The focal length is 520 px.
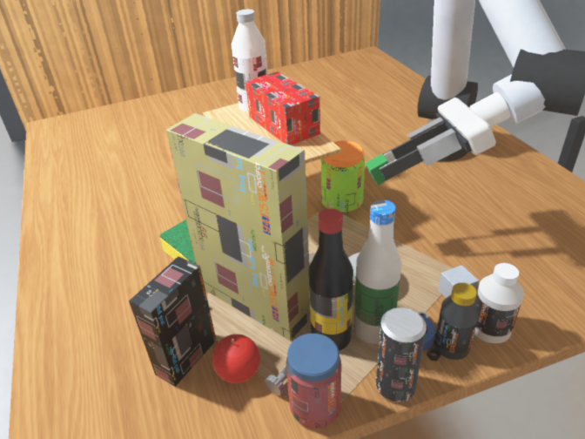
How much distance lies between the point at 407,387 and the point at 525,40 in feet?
1.71

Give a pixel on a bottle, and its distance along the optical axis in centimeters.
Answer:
(498, 304), 71.9 centimeters

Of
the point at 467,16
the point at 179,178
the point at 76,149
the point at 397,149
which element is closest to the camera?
the point at 179,178

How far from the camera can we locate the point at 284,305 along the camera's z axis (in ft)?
2.42

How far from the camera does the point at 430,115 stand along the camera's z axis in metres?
1.11

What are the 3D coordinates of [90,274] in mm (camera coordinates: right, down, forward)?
(-366, 100, 917)

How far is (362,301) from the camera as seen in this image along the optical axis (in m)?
0.73

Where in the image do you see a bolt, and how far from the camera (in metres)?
(277, 382), 0.695 metres

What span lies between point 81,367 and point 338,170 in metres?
0.55

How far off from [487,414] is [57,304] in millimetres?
1065

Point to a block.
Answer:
(376, 167)

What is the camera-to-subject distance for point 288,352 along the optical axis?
627 millimetres

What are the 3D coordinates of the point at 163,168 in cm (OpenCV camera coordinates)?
(-30.1, -11.9, 118.6)

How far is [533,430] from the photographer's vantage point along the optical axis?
1.30m

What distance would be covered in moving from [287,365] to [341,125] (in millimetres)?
791

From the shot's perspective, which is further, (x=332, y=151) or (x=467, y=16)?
(x=467, y=16)

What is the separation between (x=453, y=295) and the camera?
27.31 inches

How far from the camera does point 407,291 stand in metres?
0.85

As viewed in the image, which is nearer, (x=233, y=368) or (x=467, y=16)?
(x=233, y=368)

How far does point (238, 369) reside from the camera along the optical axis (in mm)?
692
